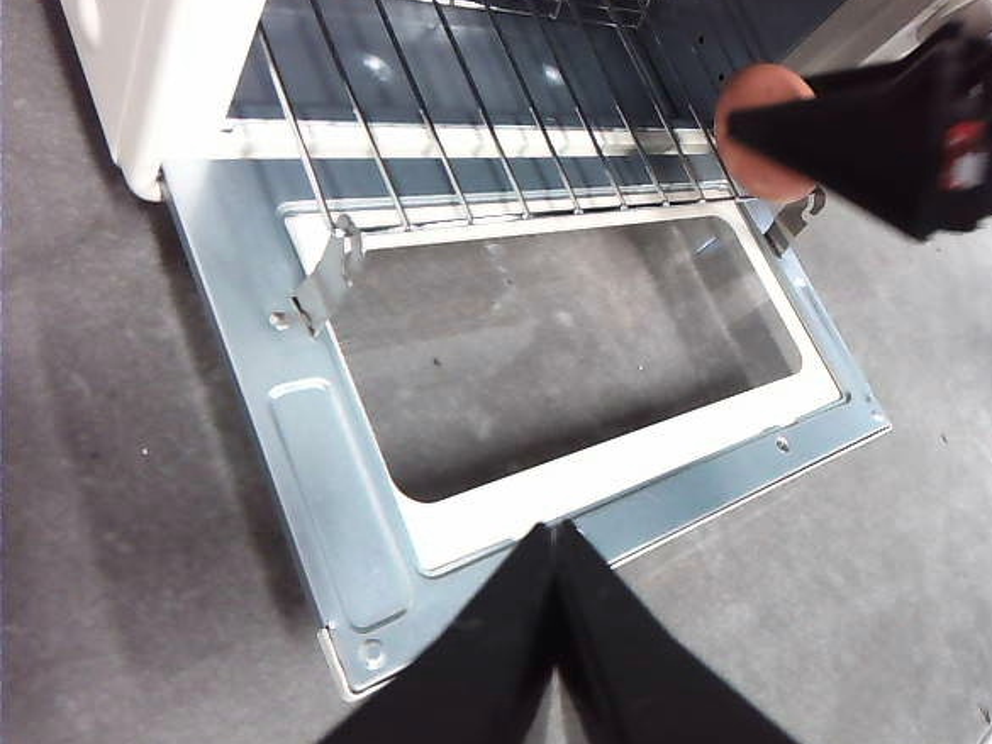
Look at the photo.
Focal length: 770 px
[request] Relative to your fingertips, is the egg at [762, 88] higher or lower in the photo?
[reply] higher
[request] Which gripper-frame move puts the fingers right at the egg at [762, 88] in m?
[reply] right by 0.081m / up by 0.063m / forward by 0.223m
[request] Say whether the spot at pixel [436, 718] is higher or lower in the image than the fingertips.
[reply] lower
